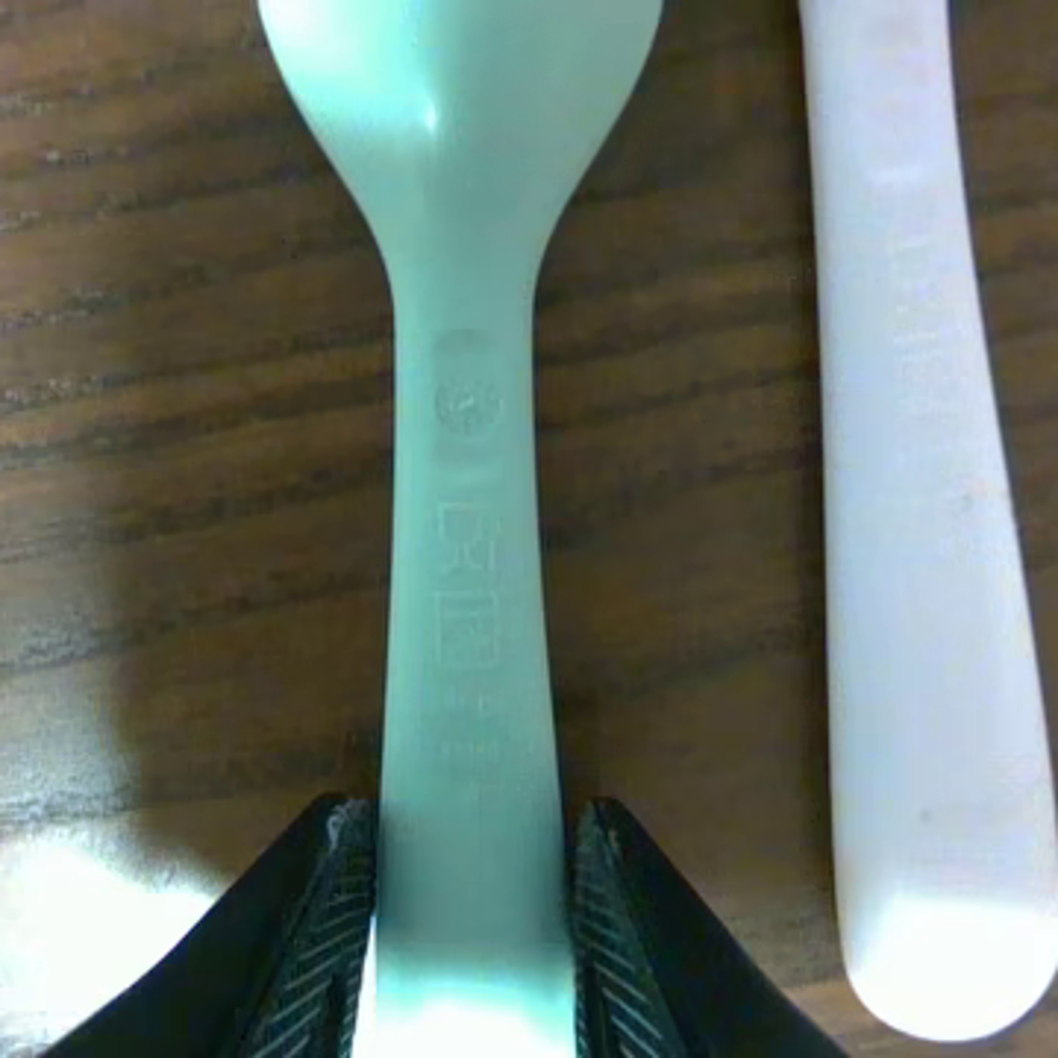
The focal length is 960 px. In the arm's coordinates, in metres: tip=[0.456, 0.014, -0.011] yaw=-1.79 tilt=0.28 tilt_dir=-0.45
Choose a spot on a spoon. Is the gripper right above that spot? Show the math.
Spoon: pixel (950, 912)
Going straight down, the gripper lands at: (459, 875)
Gap right in the image ≈ 0.049 m
Gap up in the image ≈ -0.002 m
Image right, in the arm's axes = (cos(yaw), sin(yaw)) = (cos(-1.79), sin(-1.79)) = (-0.217, -0.976)
Image up, in the arm's axes = (-sin(yaw), cos(yaw)) = (0.976, -0.217)
Move = gap right · image right + gap up · image up = 0.049 · (-0.217, -0.976) + (-0.002) · (0.976, -0.217) = (-0.013, -0.047) m
Target = tip + move = (0.456, 0.014) + (-0.013, -0.047) = (0.443, -0.033) m
Length of the move = √((-0.013)² + (-0.047)²) = 0.049 m
Lined up (within 0.02 m)? 0.049 ≥ 0.02, so no
